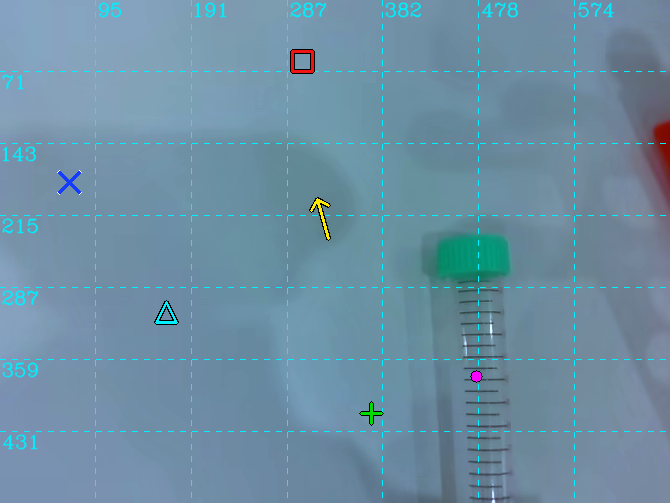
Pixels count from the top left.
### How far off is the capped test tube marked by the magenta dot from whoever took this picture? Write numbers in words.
nineteen centimetres

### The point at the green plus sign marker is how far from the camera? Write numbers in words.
eighteen centimetres

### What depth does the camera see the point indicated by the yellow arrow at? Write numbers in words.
nineteen centimetres

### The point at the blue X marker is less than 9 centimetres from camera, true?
no

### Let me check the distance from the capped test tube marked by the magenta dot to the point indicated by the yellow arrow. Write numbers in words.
seven centimetres

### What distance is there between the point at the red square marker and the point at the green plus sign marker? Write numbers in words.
eleven centimetres

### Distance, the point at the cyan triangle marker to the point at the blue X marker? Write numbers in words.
five centimetres

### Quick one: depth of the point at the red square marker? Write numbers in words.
twenty centimetres

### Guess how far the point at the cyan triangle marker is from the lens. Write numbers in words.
eighteen centimetres

